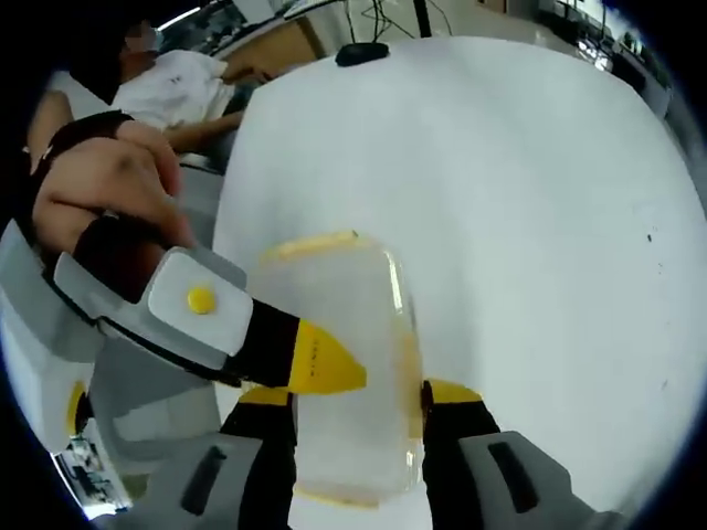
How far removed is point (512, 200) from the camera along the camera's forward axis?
0.180 metres

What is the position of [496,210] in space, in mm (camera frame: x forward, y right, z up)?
(183, 129, 58)

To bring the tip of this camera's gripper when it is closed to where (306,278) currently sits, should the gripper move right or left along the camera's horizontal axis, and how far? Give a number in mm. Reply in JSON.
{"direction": "left", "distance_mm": 59}

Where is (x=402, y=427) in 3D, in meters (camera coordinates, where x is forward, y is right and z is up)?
(0.166, 0.039, -0.133)

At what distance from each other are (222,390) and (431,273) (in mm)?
270

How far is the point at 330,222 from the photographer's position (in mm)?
228

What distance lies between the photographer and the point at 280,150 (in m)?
0.280

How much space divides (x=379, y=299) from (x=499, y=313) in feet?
0.341

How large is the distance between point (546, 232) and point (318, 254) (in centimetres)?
22.3

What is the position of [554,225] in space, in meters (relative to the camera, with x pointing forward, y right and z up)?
(0.162, 0.189, 0.045)

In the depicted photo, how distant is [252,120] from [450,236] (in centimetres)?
39.2

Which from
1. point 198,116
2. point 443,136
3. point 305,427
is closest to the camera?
point 305,427

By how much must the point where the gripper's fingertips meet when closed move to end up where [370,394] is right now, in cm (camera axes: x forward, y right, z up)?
(5.3, 0.1, -4.9)

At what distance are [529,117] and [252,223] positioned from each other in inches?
15.13

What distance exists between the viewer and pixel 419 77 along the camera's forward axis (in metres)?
0.249

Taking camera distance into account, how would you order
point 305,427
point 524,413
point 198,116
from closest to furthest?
point 524,413 → point 305,427 → point 198,116

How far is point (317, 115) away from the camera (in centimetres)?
27.8

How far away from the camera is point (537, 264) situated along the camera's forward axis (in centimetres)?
16.2

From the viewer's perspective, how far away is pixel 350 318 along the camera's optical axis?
201 mm

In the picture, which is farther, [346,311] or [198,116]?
[198,116]

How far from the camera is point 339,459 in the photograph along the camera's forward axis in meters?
0.173

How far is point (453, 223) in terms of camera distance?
0.193 m

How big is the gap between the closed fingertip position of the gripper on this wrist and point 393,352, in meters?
0.060

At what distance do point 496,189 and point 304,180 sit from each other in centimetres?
20.7

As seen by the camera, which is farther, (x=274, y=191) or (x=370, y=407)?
(x=274, y=191)

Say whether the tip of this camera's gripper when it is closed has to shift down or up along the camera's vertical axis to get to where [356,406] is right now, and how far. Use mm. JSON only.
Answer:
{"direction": "down", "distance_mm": 62}

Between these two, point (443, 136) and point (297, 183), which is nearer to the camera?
point (443, 136)
